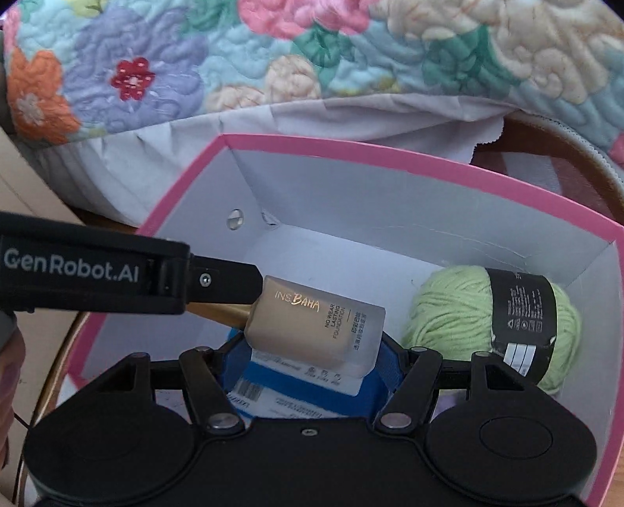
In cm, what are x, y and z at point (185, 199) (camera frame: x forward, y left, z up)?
(19.2, 9.0, 3.9)

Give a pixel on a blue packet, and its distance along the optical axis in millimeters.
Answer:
(296, 398), 176 millimeters

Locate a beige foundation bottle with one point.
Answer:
(316, 332)

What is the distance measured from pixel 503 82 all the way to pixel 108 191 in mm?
399

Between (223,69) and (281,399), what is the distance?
262 millimetres

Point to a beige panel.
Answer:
(22, 186)

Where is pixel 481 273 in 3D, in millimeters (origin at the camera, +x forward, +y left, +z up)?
(146, -96, -10)

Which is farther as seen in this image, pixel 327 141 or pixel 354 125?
pixel 354 125

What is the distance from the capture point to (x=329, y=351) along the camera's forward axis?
119 mm

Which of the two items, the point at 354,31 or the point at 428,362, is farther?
the point at 354,31

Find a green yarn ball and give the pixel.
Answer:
(469, 312)

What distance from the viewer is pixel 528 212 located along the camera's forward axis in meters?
0.131

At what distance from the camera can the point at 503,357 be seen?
4.79 inches

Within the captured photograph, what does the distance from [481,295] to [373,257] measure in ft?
0.374

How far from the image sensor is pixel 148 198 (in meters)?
0.290

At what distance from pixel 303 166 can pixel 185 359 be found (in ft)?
0.495

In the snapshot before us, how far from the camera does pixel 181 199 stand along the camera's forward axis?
7.44 inches

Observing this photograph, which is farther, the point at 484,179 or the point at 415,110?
the point at 415,110

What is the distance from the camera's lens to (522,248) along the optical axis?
152 mm

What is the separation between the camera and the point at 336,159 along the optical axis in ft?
0.576

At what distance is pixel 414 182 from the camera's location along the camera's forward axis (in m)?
0.162

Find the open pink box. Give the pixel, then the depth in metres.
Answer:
[351, 149], 0.164 metres
